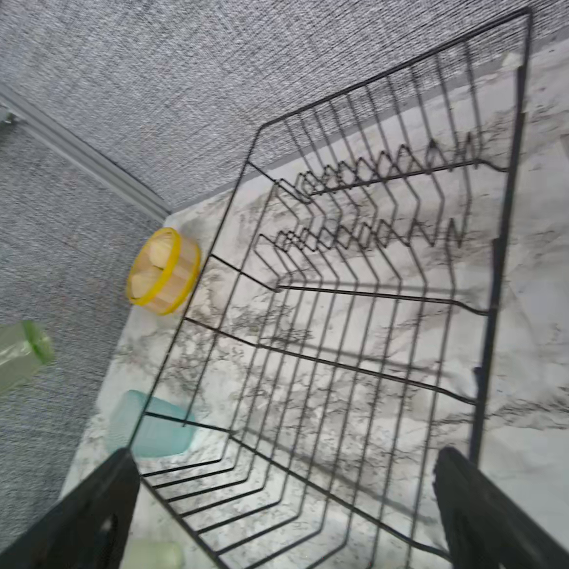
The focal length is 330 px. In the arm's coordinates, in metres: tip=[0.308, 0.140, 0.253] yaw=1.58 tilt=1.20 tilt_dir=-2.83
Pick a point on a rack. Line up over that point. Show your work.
Rack: at (324, 371)
Where the gripper would land: (474, 508)
Offset right in the picture ≈ -0.119 m
Offset up in the picture ≈ 0.130 m
Picture right, in the arm's axes = (cos(yaw), sin(yaw)) = (cos(1.58), sin(1.58)) = (-0.009, 1.000)
Picture up, in the arm's axes = (-sin(yaw), cos(yaw)) = (-1.000, -0.009)
Move = offset right · picture right + offset up · picture up = -0.119 · (-0.009, 1.000) + 0.130 · (-1.000, -0.009) = (-0.129, -0.120) m
Goal = tip + move = (0.308, 0.140) + (-0.129, -0.120) = (0.179, 0.020) m
Distance to move = √((-0.129)² + (-0.120)²) = 0.176 m
Lined up before the move (within 0.02 m)? 0.176 ≥ 0.02, so no
